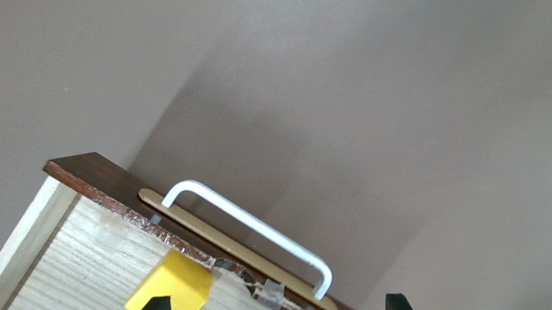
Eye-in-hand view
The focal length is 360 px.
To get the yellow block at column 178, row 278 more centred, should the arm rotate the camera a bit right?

no

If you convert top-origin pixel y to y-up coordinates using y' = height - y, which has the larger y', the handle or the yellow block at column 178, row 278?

the handle

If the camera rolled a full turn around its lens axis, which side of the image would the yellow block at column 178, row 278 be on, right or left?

left

